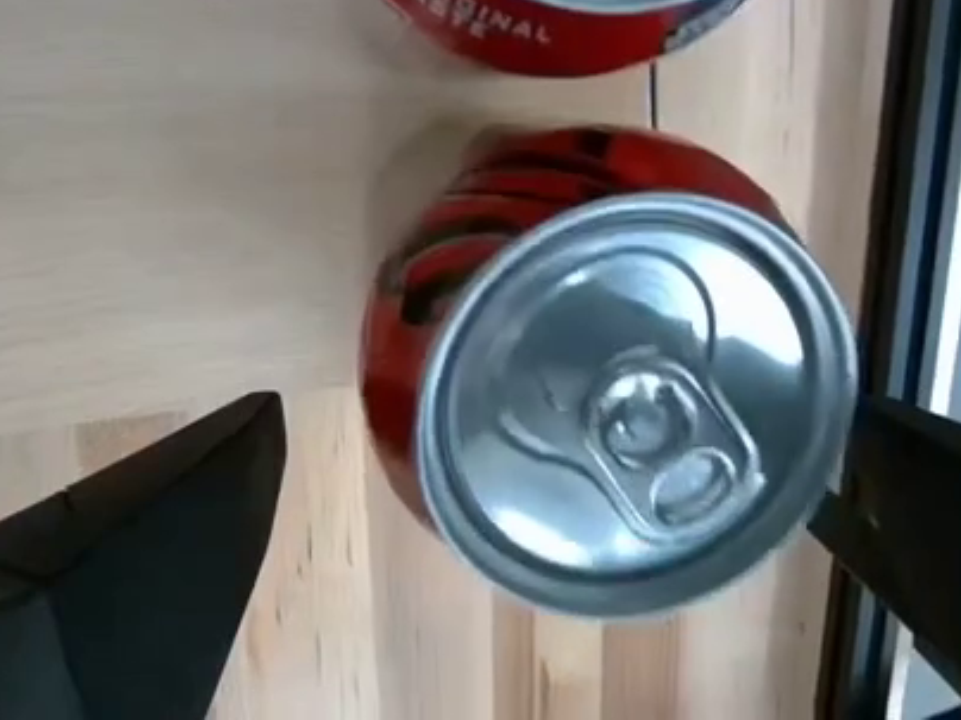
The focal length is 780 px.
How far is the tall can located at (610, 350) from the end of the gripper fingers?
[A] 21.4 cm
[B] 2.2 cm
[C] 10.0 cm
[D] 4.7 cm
[B] 2.2 cm
